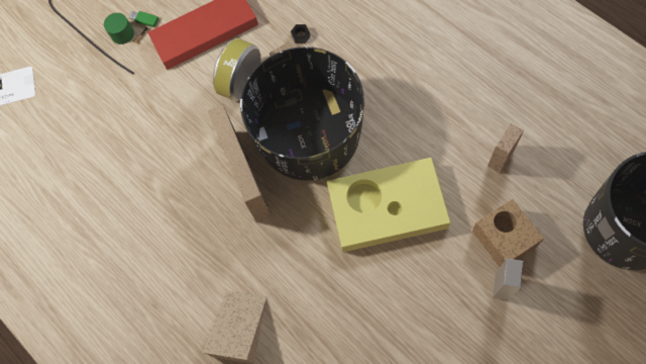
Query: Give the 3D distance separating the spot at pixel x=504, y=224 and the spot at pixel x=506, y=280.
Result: 11 cm
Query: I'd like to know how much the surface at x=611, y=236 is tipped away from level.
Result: 88 degrees
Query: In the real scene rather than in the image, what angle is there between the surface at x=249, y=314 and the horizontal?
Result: 31 degrees
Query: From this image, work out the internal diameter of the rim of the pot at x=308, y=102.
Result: 16 cm
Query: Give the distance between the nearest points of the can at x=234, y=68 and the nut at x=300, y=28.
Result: 6 cm
